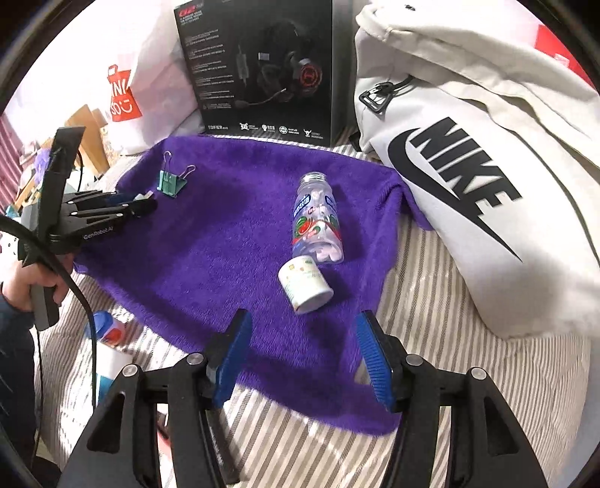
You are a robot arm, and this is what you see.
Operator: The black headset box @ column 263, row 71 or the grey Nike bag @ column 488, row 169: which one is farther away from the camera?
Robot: black headset box
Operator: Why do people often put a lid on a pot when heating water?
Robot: A lid traps heat and steam, so the water boils sooner.
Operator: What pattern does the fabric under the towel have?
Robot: Stripes in light and darker tones
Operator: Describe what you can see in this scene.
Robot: A purple towel lies on a striped fabric surface, with a clear bottle, a white cylindrical container and a green binder clip on it. A headset box, a plastic bag and a pale Nike bag are placed around the towel. On the left, a hand holds a black device, and an open gripper reaches in from the bottom.
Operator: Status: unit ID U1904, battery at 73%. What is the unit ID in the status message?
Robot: The unit ID is U1904.
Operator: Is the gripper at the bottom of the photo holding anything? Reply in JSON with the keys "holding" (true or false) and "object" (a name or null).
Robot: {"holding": false, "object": null}
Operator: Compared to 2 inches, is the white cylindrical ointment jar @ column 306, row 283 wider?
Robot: nope
